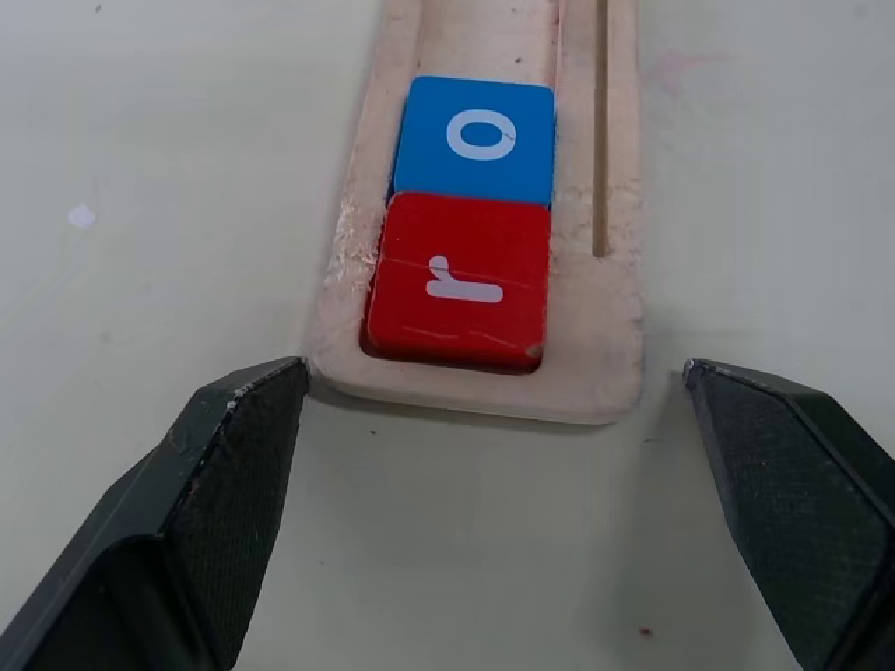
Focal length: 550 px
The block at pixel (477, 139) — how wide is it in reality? 1.2 in.
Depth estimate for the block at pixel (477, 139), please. 4.3 in.
